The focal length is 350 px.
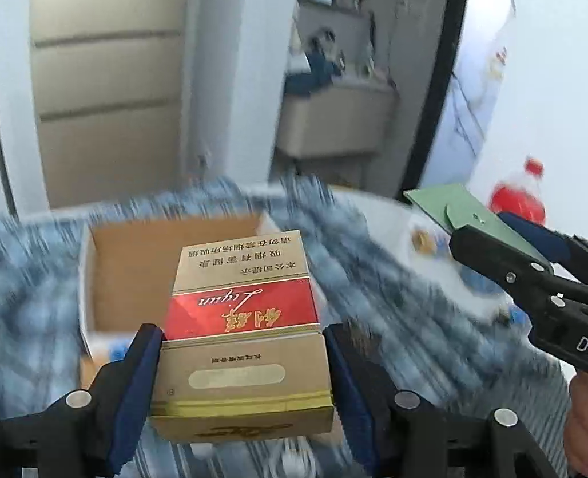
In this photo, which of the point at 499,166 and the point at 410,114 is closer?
the point at 499,166

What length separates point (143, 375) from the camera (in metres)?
0.09

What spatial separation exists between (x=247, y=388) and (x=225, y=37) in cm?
149.4

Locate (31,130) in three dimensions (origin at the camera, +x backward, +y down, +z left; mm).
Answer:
(-1203, -500, 1164)

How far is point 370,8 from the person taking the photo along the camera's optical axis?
192.5 centimetres

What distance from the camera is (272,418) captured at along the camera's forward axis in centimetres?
9.4

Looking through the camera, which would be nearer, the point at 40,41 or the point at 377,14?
the point at 40,41

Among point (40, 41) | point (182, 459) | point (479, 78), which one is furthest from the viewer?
point (479, 78)

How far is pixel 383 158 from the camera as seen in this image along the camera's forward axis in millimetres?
2294

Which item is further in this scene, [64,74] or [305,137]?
[305,137]

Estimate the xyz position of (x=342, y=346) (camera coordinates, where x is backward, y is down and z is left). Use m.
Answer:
(-0.104, 0.033, -0.015)

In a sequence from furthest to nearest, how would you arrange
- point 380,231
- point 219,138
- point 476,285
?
point 219,138, point 380,231, point 476,285

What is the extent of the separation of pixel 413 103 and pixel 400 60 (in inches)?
11.43

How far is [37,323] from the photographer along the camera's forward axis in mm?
291

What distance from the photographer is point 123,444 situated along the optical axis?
0.07 m

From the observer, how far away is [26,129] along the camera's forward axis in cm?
118.5

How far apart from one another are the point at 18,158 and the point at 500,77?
2488 millimetres

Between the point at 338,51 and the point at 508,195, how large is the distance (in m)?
1.92

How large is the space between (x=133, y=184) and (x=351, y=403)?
1292mm

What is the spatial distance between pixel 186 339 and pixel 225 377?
0.02 meters

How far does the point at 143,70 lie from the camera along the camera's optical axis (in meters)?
0.98

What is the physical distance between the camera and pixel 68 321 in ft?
0.96

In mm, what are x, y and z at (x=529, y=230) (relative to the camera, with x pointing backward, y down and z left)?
(-192, -5, -156)
